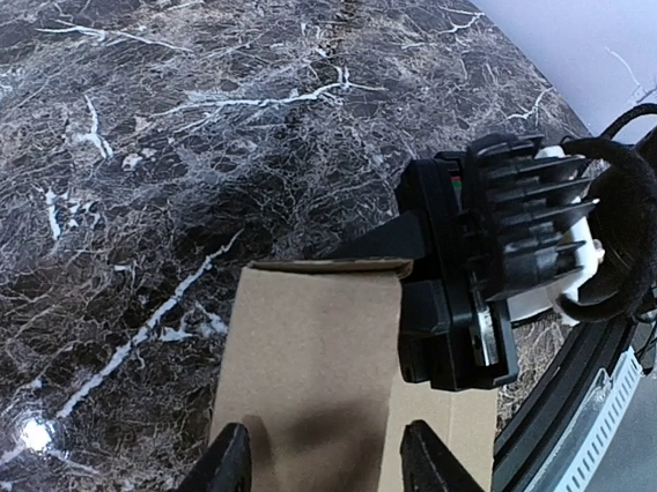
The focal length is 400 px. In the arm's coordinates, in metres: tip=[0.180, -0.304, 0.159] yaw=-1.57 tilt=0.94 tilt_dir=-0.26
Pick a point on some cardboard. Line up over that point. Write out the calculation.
Cardboard: at (310, 365)
Where the gripper would land: (316, 439)
Error right in the image ≈ -0.002 m
Error up in the image ≈ 0.022 m
Image right, in the arm's axes = (cos(yaw), sin(yaw)) = (cos(-1.57), sin(-1.57)) = (0.001, -1.000)
Image up, in the arm's axes = (-sin(yaw), cos(yaw)) = (1.000, 0.001)
Move = error right · image right + error up · image up = -0.002 · (0.001, -1.000) + 0.022 · (1.000, 0.001) = (0.022, 0.002) m
New position = tip + move = (0.180, -0.304) + (0.022, 0.002) = (0.202, -0.302) m
Distance to move = √(0.022² + 0.002²) = 0.022 m
Lined up before the move (within 0.02 m)? 0.022 ≥ 0.02, so no
